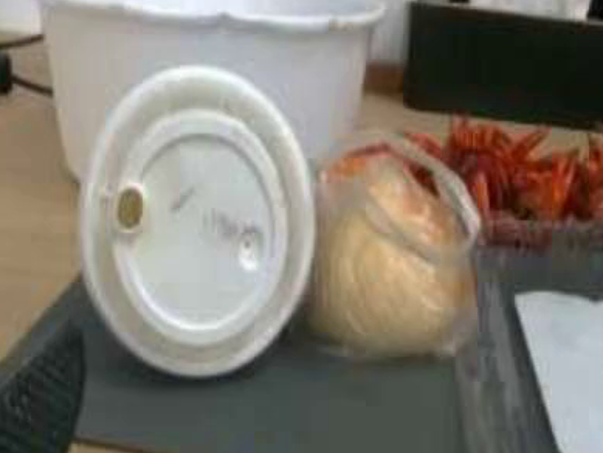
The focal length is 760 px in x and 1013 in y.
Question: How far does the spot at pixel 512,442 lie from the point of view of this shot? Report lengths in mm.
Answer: 270

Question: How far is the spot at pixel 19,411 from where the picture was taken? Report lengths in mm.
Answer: 94

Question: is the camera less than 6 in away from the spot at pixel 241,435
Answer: No.

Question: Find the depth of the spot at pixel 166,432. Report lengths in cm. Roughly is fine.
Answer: 26

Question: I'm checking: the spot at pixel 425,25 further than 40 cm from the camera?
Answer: Yes.

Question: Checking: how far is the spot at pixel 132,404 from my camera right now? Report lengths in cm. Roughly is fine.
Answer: 28

